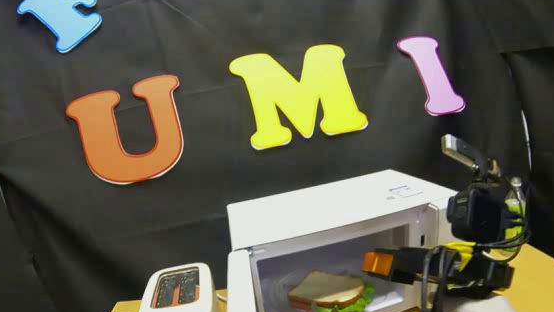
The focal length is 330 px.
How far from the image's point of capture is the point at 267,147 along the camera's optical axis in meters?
0.857

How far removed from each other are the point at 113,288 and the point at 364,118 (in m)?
0.907

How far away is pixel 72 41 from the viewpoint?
710 millimetres

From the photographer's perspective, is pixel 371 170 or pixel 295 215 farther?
pixel 371 170

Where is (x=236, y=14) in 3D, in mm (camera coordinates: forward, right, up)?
(842, -84, 466)

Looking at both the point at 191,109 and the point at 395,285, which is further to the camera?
the point at 191,109

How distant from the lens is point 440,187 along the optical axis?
562 millimetres

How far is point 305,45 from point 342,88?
0.565 ft

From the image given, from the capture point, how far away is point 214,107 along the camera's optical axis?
0.822 m

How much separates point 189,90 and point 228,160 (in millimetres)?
234

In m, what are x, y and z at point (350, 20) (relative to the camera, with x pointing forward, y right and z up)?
(0.923, 0.262, 0.487)

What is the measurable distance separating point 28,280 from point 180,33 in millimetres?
872

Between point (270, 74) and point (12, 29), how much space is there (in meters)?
0.777

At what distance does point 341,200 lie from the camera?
0.579m

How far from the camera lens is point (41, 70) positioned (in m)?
0.676

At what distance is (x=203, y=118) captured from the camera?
2.664ft

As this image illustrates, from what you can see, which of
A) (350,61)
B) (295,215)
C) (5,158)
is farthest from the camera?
(350,61)

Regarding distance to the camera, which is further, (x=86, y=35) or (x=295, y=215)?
(x=86, y=35)

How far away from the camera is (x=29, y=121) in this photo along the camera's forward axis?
0.652 m

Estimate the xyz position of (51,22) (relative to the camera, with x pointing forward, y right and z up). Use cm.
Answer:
(68.4, -59.1, 48.2)

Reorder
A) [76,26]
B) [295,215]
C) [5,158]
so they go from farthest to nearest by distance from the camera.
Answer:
[76,26] → [5,158] → [295,215]

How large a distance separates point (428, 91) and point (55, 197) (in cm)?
113.7

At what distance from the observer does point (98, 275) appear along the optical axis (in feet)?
2.334
